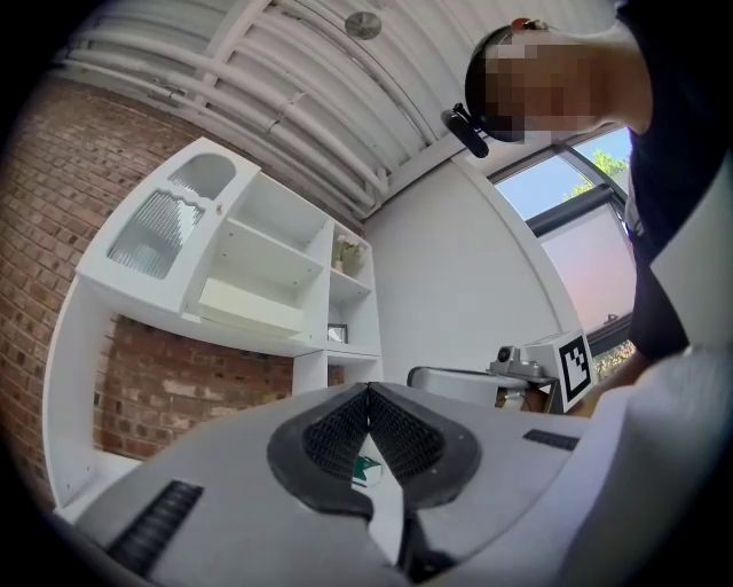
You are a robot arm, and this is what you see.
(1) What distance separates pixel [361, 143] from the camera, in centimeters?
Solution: 131.1 cm
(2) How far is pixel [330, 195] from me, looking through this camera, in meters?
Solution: 1.425 m
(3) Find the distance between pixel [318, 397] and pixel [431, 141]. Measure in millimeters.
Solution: 2040 mm
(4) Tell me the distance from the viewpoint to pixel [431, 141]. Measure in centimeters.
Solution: 129.2 cm
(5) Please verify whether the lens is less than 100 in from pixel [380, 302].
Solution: yes
